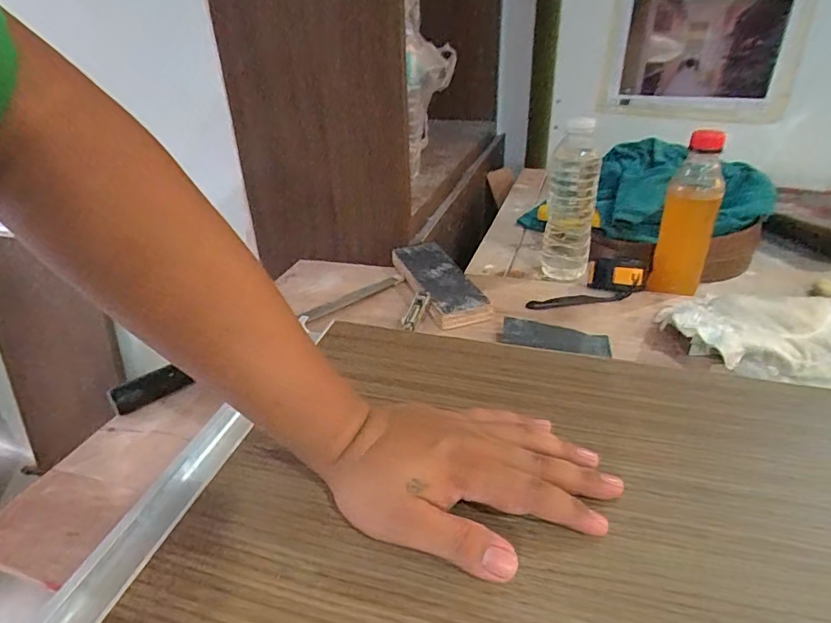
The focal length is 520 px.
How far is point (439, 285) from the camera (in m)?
0.584
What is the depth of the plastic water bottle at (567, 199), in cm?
61.6
